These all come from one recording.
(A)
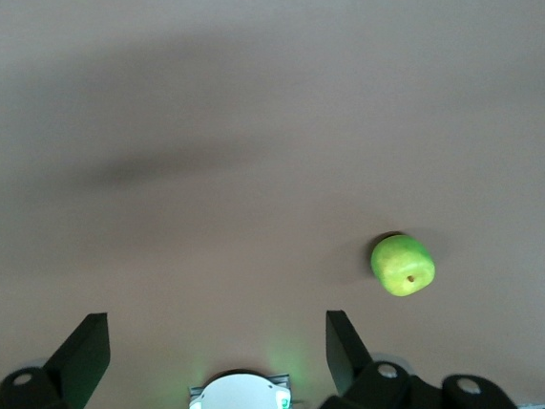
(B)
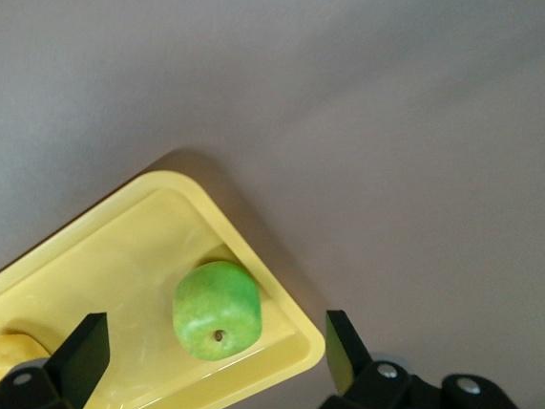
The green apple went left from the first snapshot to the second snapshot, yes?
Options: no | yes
yes
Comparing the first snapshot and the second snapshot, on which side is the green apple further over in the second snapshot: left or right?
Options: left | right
left
